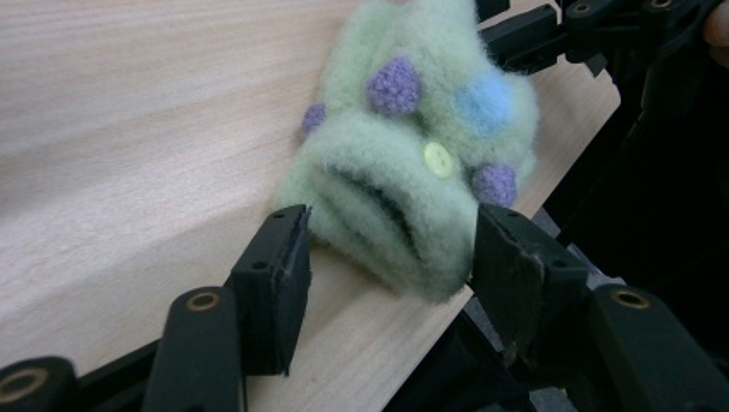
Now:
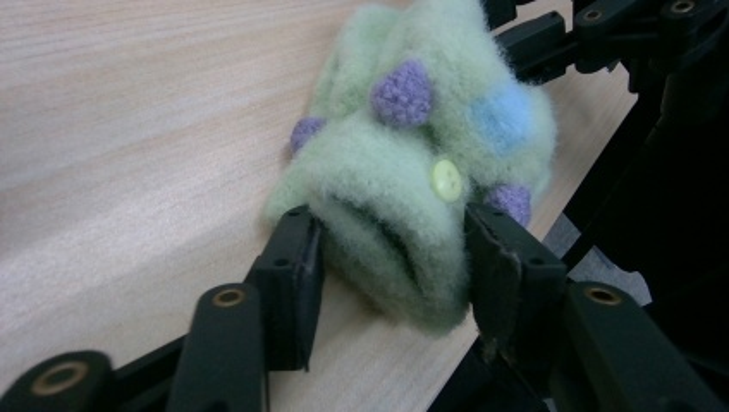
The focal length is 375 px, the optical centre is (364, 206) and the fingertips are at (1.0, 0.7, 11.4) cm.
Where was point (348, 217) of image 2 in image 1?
[348, 190]
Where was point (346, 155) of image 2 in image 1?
[343, 134]
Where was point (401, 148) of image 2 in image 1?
[393, 131]
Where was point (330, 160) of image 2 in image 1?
[330, 139]
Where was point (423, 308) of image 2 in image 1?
[421, 274]
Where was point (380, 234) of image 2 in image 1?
[378, 205]
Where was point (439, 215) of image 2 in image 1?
[433, 183]
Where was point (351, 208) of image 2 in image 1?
[350, 181]
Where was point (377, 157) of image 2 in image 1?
[370, 135]
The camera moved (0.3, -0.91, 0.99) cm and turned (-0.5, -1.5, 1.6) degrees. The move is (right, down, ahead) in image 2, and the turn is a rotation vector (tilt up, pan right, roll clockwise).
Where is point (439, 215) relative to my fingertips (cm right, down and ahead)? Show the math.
In image 1: (433, 183)
Lens distortion: small
Without the rotation = (433, 183) rotated by (0.5, 1.5, -1.6) degrees = (443, 178)
Shift in y = 178 - 215 = -37 px
Pixels from centre = 178 - 206 = -28 px
Depth = (focal length · move down - pixels from centre · move ahead) / shift = (375 · (-0.91) - (-28) · 0.99) / (-37) = (-341.25 - (-27.72)) / (-37) = -313.53 / (-37) = 8.5 cm
Right of the camera = (x - centre x) · depth / focal length = (439 - 364) · 8.5 / 375 = 1.7 cm
Down from the camera = (y - centre y) · depth / focal length = (215 - 206) · 8.5 / 375 = 0.2 cm
Offset = (right, down, depth) - fingertips = (1.7, 0.2, 8.5) - (1.0, 0.7, 11.4) = (0.7, -0.5, -2.9) cm
Is that point where the fingertips would close? maybe
